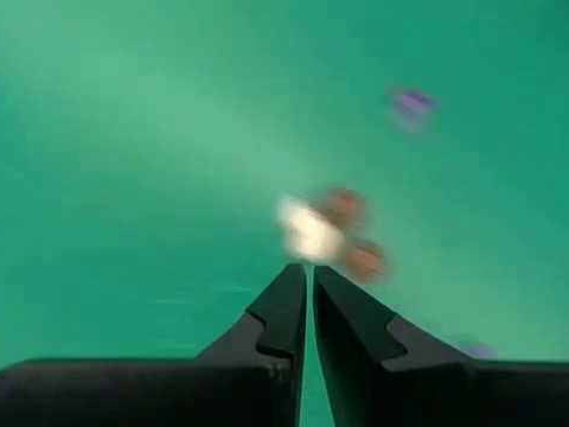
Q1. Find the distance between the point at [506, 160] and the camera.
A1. 21.3 cm.

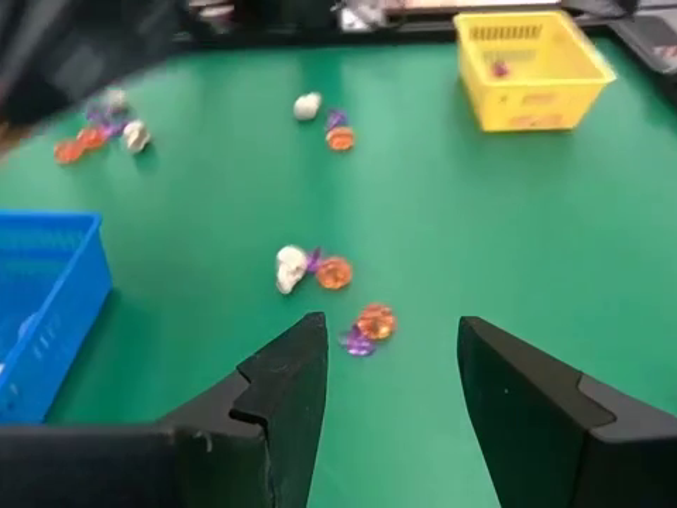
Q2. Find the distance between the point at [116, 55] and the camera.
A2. 20.0 cm.

